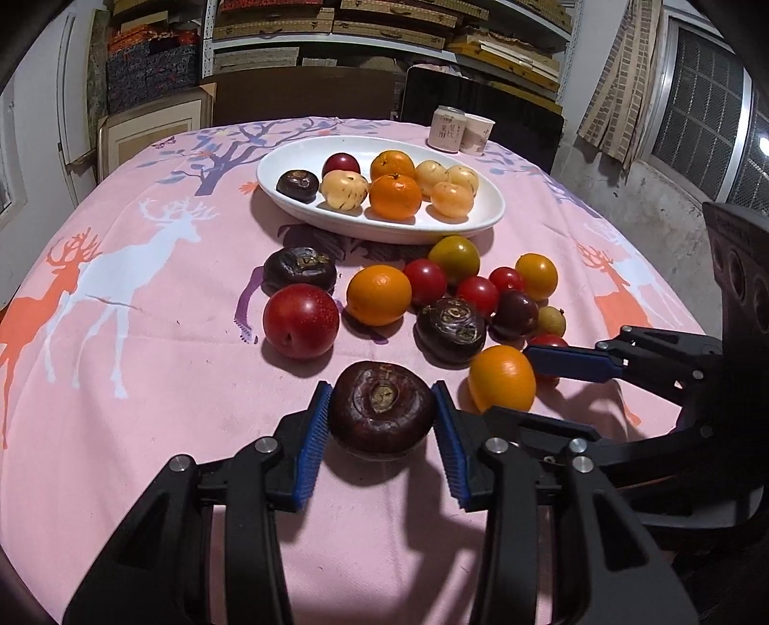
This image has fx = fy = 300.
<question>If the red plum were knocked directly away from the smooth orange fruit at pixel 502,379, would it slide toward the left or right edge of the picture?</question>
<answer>left</answer>
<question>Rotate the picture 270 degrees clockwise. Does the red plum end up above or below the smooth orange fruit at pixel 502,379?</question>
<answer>below</answer>
